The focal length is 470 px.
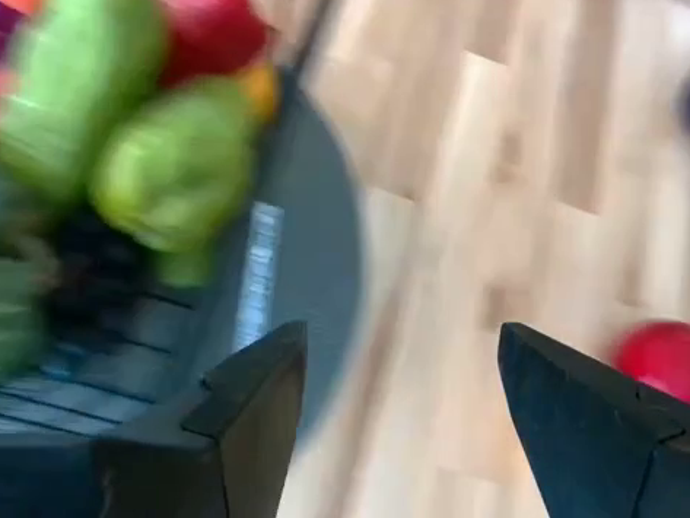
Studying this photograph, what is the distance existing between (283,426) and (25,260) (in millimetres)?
138

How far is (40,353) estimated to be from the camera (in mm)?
172

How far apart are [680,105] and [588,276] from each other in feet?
0.650

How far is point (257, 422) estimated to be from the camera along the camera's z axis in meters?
0.072

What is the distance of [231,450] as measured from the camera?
0.063 meters

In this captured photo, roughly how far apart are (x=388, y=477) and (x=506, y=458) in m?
0.080

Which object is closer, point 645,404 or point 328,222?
point 645,404

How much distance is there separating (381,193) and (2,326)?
231 mm

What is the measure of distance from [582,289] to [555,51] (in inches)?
8.09

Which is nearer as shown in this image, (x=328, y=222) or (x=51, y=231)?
(x=51, y=231)

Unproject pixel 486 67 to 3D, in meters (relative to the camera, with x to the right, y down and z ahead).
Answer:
(0.114, -0.154, 0.374)

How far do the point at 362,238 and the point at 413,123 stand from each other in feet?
0.329

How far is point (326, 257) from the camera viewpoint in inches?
12.16

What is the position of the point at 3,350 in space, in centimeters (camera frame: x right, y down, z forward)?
(-11.1, 3.0, 15.8)

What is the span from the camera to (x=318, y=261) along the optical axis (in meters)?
0.307

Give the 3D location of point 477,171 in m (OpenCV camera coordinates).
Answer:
(0.099, -0.065, 0.347)

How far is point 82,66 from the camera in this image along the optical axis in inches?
7.74

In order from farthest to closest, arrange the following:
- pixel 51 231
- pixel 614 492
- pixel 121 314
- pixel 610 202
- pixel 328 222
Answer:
pixel 610 202 → pixel 328 222 → pixel 121 314 → pixel 51 231 → pixel 614 492

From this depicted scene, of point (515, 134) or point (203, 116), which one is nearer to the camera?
point (203, 116)

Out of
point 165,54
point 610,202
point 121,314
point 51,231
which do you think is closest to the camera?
point 51,231

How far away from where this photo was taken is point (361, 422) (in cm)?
28.9

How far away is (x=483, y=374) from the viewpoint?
1.016 feet

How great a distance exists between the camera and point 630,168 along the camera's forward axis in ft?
1.227
